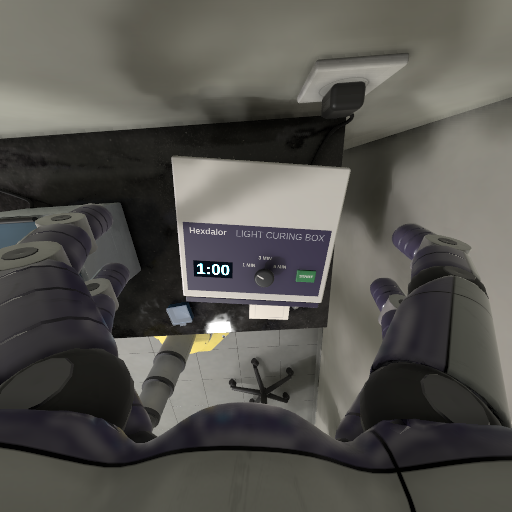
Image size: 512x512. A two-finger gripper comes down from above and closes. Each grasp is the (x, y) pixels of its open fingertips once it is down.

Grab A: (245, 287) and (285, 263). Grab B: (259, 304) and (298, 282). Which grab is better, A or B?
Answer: A

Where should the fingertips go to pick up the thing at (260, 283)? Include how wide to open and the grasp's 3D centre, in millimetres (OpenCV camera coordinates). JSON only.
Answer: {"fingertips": [[245, 275], [281, 272]], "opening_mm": 47, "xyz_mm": [10, 24, 260]}

